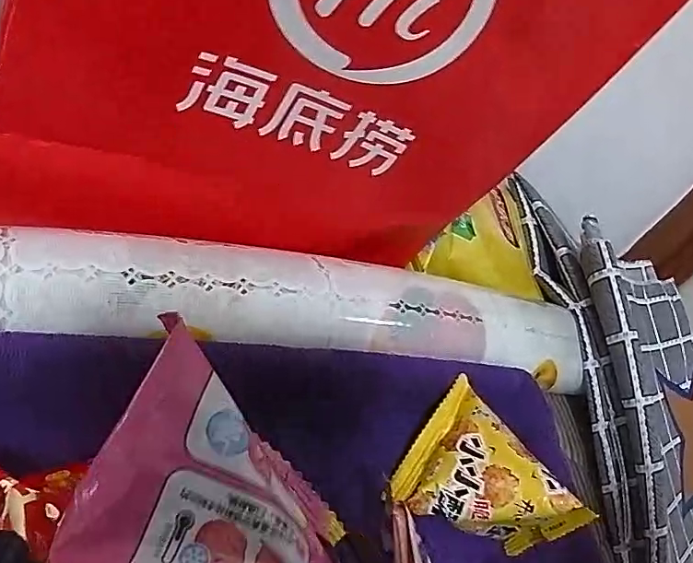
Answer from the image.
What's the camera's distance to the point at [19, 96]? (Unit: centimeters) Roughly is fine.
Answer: 16
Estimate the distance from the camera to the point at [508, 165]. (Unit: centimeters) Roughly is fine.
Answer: 26
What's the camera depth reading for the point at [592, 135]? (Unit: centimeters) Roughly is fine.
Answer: 48
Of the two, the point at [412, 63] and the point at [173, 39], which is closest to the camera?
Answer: point at [173, 39]
